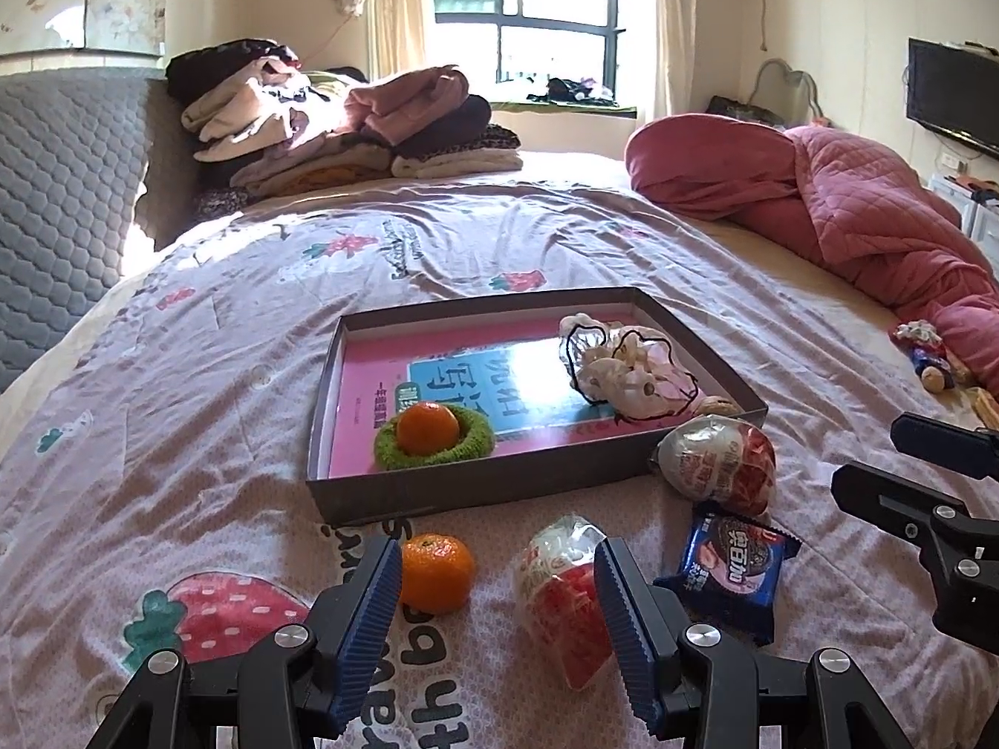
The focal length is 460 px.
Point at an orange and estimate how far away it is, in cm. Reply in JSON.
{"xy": [437, 563], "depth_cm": 20.1}
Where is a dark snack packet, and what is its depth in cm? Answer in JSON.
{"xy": [726, 580], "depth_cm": 19.4}
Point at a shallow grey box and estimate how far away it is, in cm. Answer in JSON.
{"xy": [350, 500], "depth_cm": 24.8}
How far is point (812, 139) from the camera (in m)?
0.708
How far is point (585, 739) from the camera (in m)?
0.162
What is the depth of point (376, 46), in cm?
183.9
